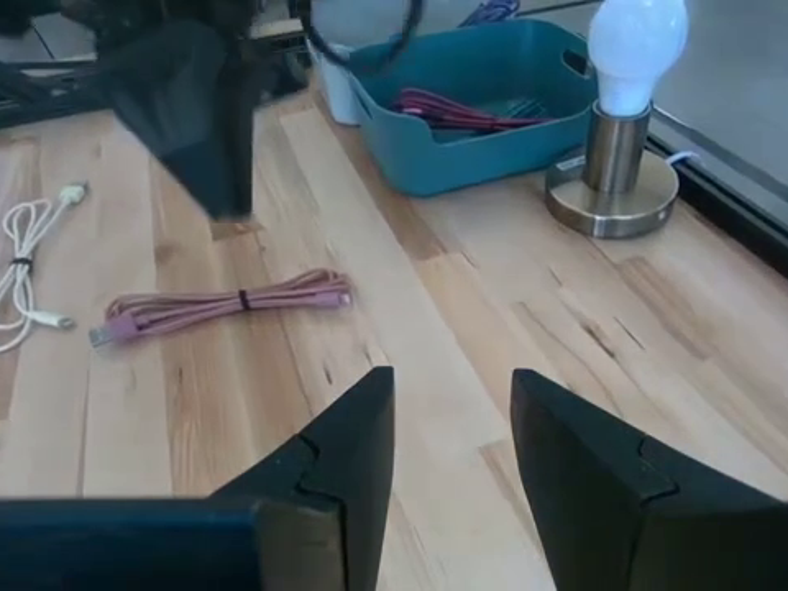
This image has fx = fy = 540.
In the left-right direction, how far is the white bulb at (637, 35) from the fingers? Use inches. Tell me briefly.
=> It's 5.0 in right.
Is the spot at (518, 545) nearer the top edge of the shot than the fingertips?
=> No.
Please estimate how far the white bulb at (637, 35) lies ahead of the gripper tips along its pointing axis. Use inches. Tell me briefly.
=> Something like 10.0 in.
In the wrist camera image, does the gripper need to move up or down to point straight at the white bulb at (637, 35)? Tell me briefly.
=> Should be up.
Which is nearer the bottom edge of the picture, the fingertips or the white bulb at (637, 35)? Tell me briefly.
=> The fingertips are closer to the bottom edge than the white bulb at (637, 35).
